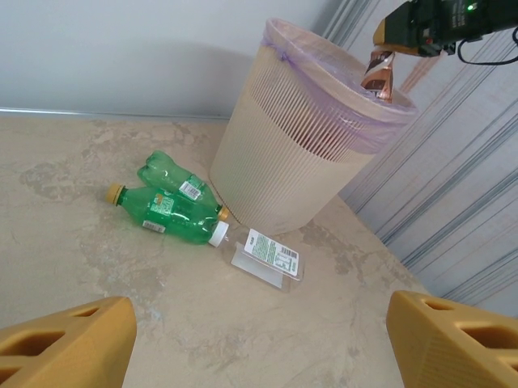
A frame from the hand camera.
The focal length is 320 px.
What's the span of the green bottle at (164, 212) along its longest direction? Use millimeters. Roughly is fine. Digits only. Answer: 177
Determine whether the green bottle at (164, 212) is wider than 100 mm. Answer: nope
